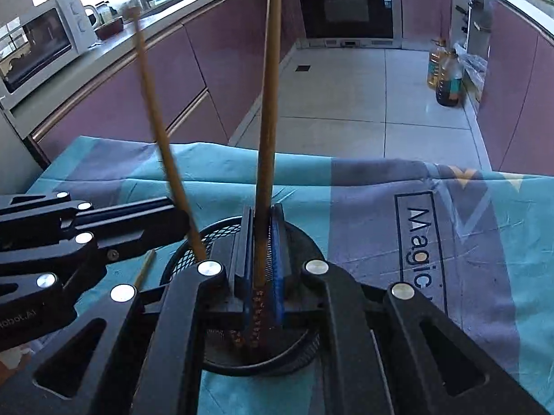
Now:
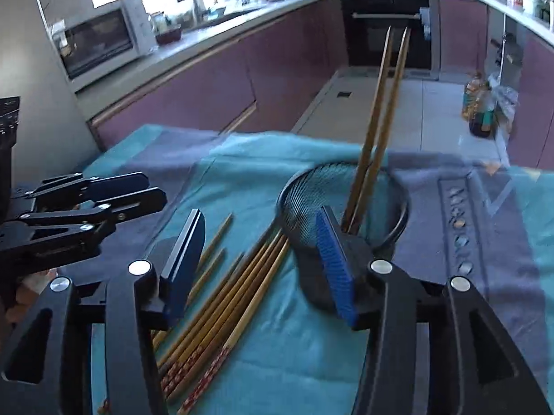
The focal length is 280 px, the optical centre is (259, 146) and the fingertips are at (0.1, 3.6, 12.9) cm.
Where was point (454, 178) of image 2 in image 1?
[416, 192]
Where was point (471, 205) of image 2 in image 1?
[436, 230]
